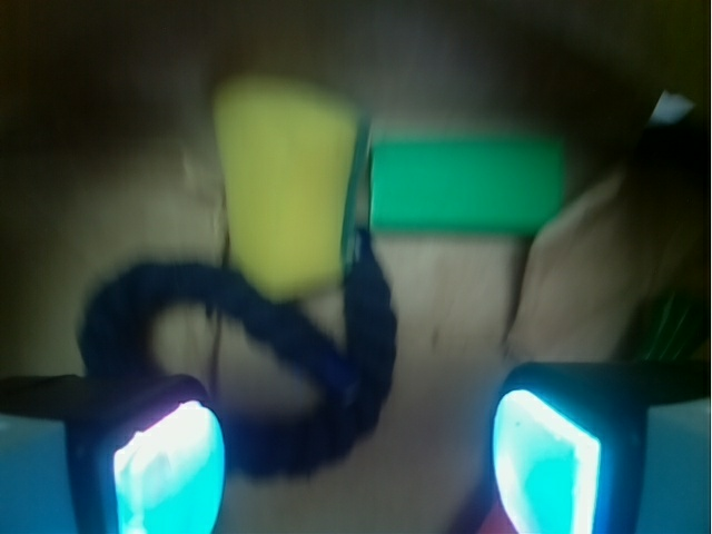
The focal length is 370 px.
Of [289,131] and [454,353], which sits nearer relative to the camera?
[289,131]

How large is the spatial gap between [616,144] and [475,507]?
0.139 metres

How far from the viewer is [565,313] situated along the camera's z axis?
12.6 centimetres

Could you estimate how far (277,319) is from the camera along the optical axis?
107mm

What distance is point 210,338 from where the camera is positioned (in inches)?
4.92

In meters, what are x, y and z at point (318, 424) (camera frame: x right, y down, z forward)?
(-0.006, 0.046, 0.110)

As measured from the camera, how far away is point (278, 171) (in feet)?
0.311

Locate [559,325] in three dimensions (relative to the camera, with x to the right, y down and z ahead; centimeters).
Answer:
(7.8, 1.9, 12.6)

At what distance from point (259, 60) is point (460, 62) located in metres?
0.063

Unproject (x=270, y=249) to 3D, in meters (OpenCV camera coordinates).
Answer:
(-0.019, -0.006, 0.103)

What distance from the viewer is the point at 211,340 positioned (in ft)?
0.410

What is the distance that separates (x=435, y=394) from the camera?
5.08 inches

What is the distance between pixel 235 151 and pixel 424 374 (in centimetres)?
9.5

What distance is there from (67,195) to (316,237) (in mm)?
96

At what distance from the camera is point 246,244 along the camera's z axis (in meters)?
0.106

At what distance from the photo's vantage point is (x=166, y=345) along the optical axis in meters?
0.125

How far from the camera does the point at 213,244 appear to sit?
4.88 inches

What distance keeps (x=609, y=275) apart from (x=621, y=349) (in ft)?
0.089

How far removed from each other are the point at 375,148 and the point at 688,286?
11.7 centimetres

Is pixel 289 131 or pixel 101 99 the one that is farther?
pixel 101 99
